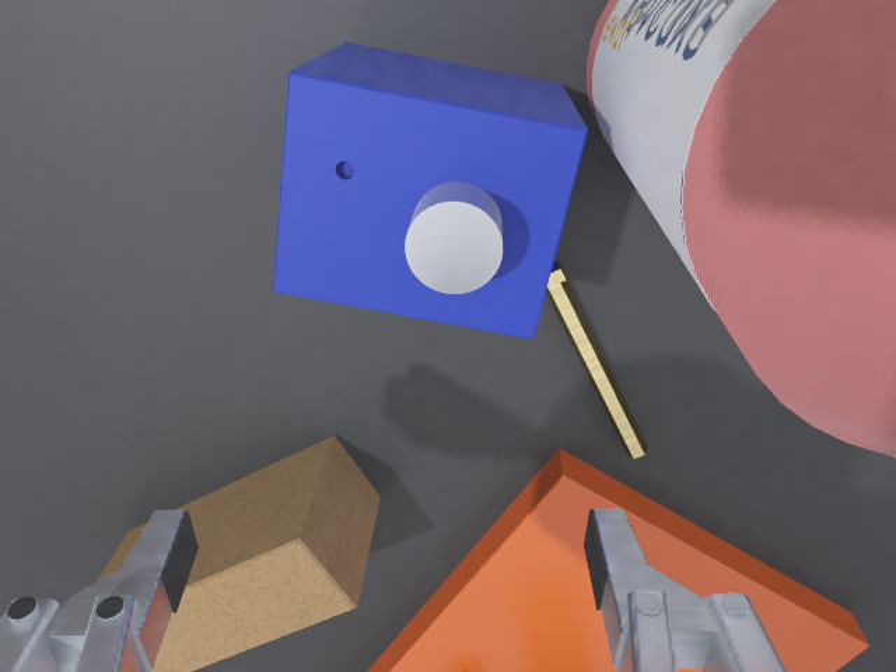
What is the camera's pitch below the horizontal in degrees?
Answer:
Around 63 degrees
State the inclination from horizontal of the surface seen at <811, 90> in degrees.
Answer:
Around 64 degrees
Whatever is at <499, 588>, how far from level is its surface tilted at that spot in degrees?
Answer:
Around 0 degrees
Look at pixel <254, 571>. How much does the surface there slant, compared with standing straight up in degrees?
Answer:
Around 90 degrees
